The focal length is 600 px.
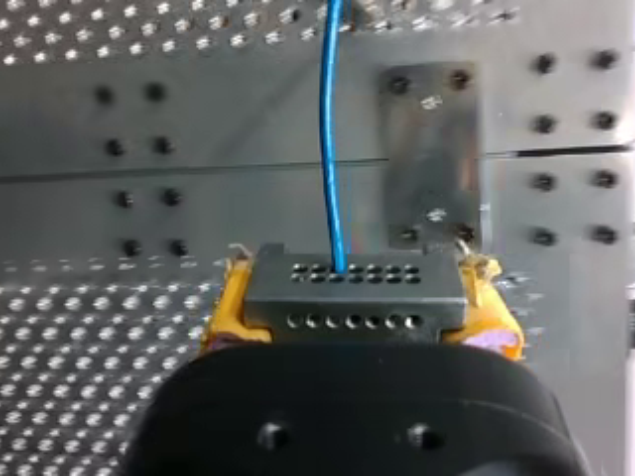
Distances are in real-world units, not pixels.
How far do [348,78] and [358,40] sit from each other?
2.1cm

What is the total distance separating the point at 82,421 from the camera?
0.411 metres

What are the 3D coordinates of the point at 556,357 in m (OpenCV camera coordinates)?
(0.143, 0.072, 0.349)

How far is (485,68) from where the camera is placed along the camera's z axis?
329 mm

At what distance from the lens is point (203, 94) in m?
0.371

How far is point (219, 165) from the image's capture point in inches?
14.82

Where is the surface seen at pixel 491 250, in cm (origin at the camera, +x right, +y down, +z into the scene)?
(10.3, 0.8, 34.7)

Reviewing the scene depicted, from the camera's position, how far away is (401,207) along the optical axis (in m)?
0.353

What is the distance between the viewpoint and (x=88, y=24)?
38.0 centimetres

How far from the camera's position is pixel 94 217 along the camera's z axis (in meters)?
0.396

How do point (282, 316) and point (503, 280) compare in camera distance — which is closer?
point (282, 316)

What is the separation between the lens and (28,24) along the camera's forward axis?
0.388m

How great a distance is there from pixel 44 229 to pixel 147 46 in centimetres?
13.6

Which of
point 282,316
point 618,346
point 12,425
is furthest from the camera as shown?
point 12,425

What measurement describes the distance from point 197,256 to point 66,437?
156mm

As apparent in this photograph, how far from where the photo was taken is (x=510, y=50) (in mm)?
325

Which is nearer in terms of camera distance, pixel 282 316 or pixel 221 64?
pixel 282 316

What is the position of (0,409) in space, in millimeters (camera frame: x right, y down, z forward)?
(-214, 117, 419)

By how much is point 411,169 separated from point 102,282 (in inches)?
8.37

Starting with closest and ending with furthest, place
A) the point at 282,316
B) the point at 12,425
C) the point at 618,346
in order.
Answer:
1. the point at 282,316
2. the point at 618,346
3. the point at 12,425

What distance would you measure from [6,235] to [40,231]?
25 millimetres

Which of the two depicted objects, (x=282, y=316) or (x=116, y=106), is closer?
(x=282, y=316)

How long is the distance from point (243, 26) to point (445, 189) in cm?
15.2
